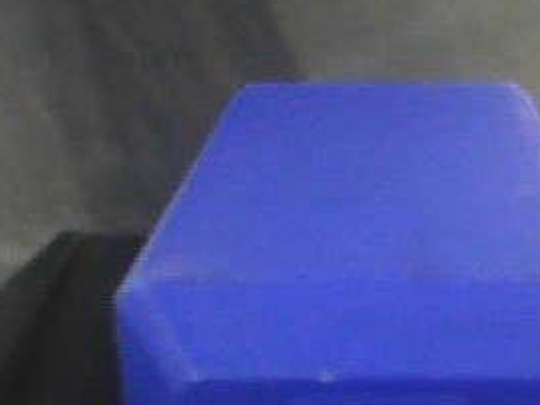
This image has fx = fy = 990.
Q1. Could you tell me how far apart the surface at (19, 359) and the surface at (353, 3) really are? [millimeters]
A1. 178 millimeters

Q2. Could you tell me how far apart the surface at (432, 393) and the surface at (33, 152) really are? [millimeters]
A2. 183 millimeters

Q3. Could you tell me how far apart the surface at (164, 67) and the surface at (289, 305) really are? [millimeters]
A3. 172 millimeters

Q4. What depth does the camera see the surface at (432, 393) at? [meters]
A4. 0.073 meters

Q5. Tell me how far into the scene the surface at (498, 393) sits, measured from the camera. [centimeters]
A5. 7.3 centimeters

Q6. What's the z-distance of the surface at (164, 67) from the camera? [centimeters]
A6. 24.4 centimeters

